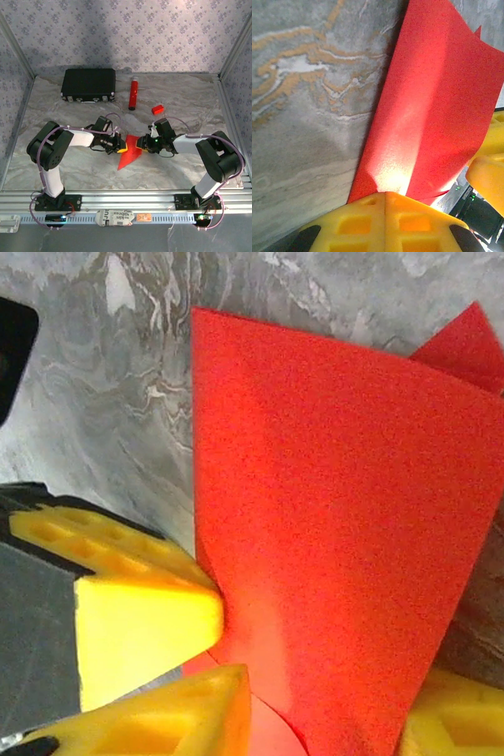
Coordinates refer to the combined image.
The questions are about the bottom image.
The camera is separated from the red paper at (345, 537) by 9 centimeters.
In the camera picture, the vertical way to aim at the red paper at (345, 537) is up.
